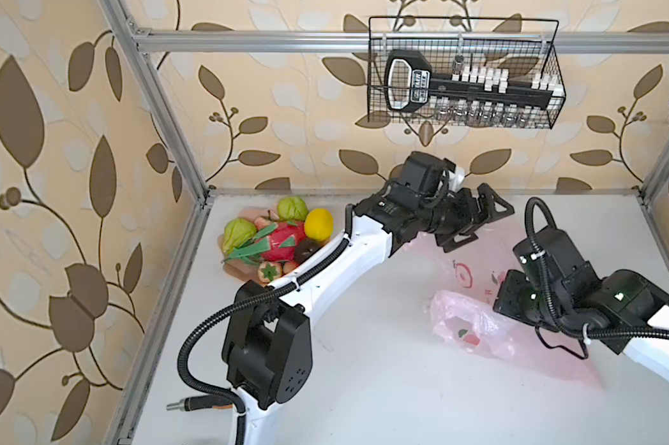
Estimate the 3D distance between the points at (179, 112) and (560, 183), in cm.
95.7
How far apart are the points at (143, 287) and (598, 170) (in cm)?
110.8
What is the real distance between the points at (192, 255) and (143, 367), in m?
0.274
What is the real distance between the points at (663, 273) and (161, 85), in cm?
119.9
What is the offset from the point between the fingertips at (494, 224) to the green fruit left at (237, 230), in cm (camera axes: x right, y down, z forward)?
-52.4, 0.6, 20.3
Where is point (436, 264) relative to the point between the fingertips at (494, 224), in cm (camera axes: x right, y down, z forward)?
-9.0, 8.0, 15.7
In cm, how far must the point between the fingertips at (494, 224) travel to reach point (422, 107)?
26.7
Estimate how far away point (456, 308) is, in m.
0.699
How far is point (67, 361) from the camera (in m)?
0.795
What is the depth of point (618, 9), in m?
0.896
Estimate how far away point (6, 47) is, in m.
0.662
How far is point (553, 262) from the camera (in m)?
0.549
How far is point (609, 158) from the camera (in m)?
1.183
